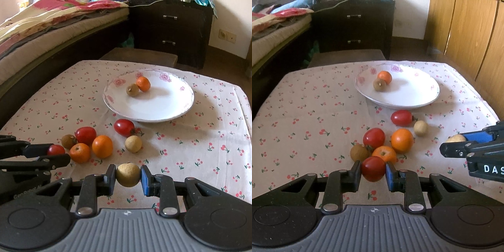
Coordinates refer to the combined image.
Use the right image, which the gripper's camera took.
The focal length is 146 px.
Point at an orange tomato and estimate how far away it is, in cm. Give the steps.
Pixel: (384, 154)
Endpoints: (375, 148), (397, 158)
Apparent size = sqrt((397 - 375)^2 + (158 - 148)^2) = 24 px
True size: about 3.2 cm
Distance from the camera = focal length * true size / apparent size = 146 * 3.2 / 24 = 19.5 cm
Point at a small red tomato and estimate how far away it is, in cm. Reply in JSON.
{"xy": [373, 168], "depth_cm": 14.2}
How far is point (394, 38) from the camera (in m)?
1.222
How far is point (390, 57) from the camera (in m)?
1.079
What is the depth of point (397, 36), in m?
1.221
